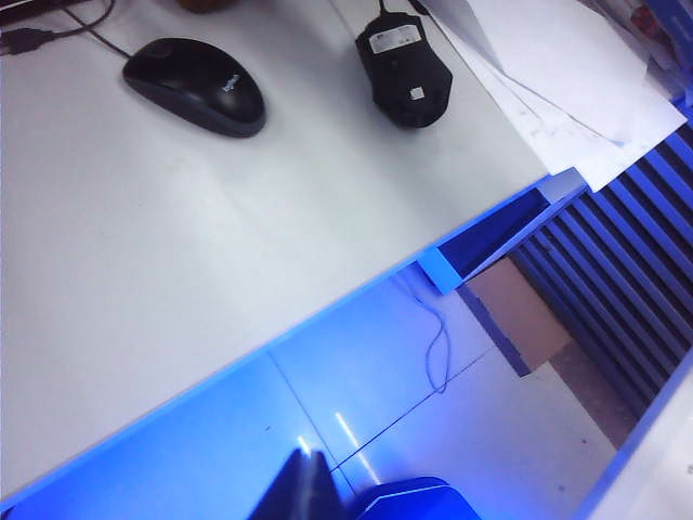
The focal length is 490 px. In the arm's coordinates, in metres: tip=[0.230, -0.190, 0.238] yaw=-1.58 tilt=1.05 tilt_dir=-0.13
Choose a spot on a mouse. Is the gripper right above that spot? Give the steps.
Mouse: at (403, 74)
Where the gripper would land: (248, 519)
Gap right in the picture: about 0.083 m
Gap up in the picture: about 0.342 m
Picture right, in the arm's axes = (cos(yaw), sin(yaw)) = (cos(-1.58), sin(-1.58)) = (-0.009, -1.000)
Picture up, in the arm's axes = (-sin(yaw), cos(yaw)) = (1.000, -0.009)
Move = gap right * picture right + gap up * picture up = 0.083 * (-0.009, -1.000) + 0.342 * (1.000, -0.009) = (0.341, -0.086) m
New position = tip + move = (0.230, -0.190) + (0.341, -0.086) = (0.571, -0.276) m
Distance to move = sqrt(0.341^2 + (-0.086)^2) = 0.352 m
Lined up (within 0.02 m)? 0.352 >= 0.02, so no
